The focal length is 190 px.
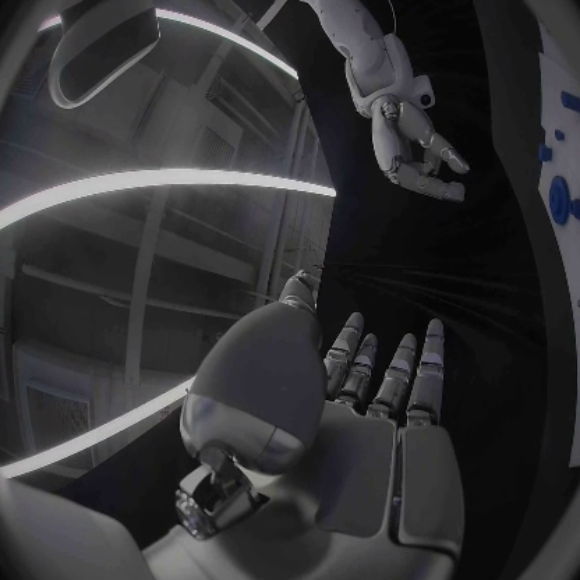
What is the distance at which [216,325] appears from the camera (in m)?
2.874

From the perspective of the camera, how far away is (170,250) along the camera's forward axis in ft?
6.639

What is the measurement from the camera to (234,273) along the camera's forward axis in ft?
8.962

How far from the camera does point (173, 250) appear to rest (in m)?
2.048

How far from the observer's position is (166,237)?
1.970 m

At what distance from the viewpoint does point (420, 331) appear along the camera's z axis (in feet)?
2.755

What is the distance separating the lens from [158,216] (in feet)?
5.737
